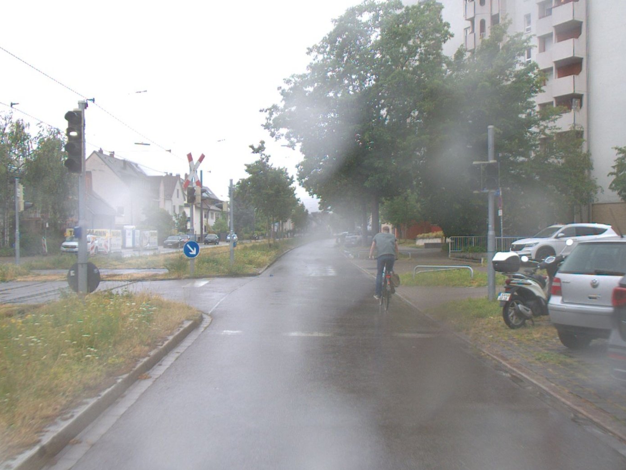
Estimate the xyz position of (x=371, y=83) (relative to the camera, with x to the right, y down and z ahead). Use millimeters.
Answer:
(3890, -9601, 48486)

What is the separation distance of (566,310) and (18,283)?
20404mm

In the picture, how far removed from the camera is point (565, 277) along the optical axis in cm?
928

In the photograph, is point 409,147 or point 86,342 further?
point 409,147

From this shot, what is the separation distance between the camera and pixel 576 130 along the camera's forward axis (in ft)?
170

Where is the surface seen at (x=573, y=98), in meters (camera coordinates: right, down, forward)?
(20.30, -10.15, 56.72)

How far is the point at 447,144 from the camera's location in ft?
144

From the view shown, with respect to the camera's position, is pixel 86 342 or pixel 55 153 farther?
pixel 55 153

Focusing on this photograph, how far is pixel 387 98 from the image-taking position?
42.8 metres

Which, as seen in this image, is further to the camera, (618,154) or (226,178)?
(618,154)

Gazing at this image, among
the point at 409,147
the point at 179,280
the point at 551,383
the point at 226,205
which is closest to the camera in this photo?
the point at 551,383

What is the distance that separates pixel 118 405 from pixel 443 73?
36.5 meters

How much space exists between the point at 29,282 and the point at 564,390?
2123cm

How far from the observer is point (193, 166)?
26.0m

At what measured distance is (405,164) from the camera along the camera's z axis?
136 feet

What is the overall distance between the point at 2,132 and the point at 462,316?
145ft

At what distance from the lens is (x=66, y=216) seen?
6163cm

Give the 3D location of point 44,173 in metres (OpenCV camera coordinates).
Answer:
(-18.75, -4.11, 51.13)

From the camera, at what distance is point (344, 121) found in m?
45.8

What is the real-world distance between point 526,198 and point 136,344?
132 feet

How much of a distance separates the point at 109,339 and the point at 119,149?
18.2m

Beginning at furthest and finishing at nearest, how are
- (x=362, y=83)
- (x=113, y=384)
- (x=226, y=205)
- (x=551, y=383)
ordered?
1. (x=362, y=83)
2. (x=226, y=205)
3. (x=551, y=383)
4. (x=113, y=384)

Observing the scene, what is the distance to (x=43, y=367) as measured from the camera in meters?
6.82
